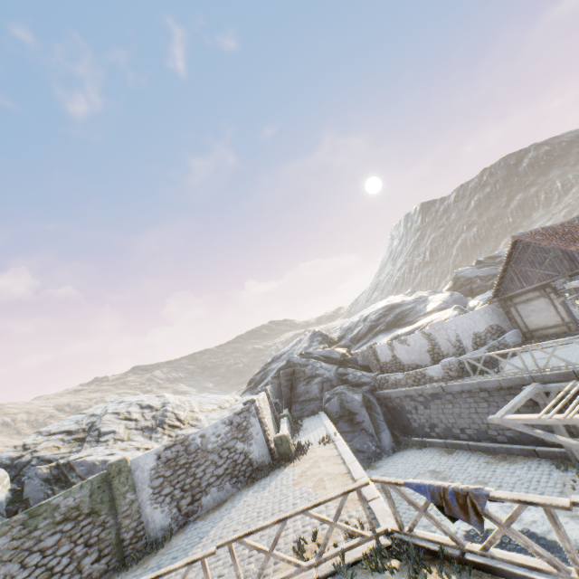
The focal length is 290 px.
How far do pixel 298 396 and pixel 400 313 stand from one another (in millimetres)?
15597

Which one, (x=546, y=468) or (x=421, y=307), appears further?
(x=421, y=307)

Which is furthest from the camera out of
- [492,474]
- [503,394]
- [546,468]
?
[503,394]

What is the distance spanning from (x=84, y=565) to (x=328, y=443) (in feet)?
31.7

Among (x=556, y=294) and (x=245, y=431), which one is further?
(x=556, y=294)

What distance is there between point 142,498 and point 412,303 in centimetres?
3051

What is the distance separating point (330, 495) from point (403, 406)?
14491 mm

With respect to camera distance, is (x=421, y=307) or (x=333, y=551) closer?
(x=333, y=551)

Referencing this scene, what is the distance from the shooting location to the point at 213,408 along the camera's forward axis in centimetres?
2441

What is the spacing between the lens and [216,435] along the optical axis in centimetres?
1291

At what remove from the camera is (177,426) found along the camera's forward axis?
18.5 meters

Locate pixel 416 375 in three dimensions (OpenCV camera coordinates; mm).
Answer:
(7800, 5302, 17766)

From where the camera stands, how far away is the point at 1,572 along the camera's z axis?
8.38 meters

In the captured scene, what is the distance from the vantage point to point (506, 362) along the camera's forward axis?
12.9 metres

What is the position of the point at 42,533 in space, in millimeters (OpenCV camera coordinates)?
(-7744, 7659, 9094)

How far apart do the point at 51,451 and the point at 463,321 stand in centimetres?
2454

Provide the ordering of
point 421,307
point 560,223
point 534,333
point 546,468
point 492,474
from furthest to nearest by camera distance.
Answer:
1. point 421,307
2. point 560,223
3. point 534,333
4. point 492,474
5. point 546,468

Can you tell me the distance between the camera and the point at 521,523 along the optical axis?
9.39 metres

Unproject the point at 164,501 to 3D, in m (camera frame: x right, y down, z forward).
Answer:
(-4.75, 8.05, 10.98)

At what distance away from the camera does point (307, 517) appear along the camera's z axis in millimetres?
8164

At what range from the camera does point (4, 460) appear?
15016 mm

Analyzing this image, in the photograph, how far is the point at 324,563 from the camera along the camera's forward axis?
6.10m

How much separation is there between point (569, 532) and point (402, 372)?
1157cm
